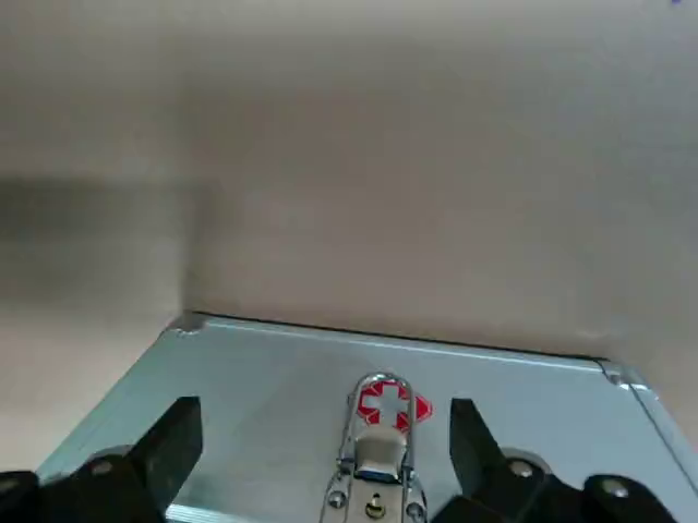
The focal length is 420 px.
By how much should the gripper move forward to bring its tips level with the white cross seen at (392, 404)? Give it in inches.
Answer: around 0.7 in
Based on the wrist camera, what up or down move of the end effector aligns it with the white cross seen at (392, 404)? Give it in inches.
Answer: 0.3 in down
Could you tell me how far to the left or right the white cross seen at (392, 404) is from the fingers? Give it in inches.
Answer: 1.0 in to the right
